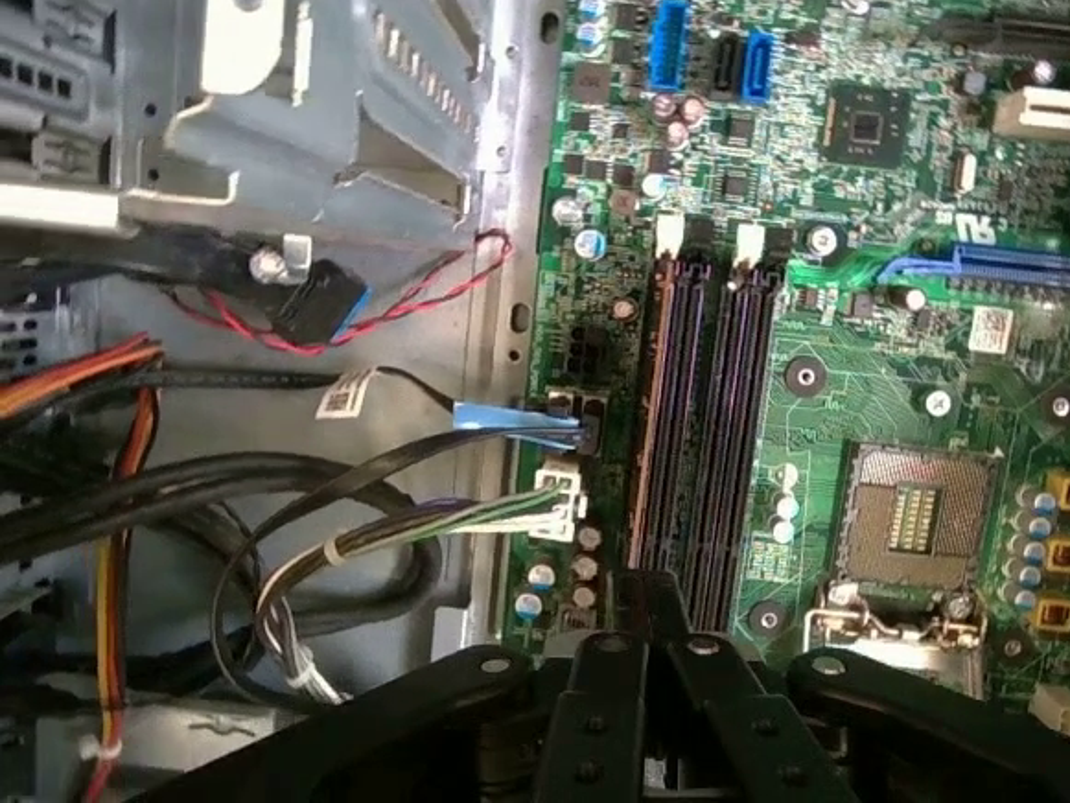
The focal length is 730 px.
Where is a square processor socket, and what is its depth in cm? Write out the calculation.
Pixel: (914, 503)
Edges: (845, 506), (983, 526)
Span in pixels = sqrt((983 - 845)^2 + (526 - 506)^2) = 139 px
Real span: about 4.2 cm
Distance from the camera = focal length * real span / span in pixels = 730 * 4.2 / 139 = 22.1 cm
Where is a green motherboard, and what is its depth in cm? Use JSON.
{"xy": [857, 325], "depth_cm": 20.9}
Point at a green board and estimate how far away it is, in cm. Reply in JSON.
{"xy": [1000, 347], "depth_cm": 20.9}
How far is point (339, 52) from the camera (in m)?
0.095
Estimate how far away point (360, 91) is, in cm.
10.5
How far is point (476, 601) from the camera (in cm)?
22.8
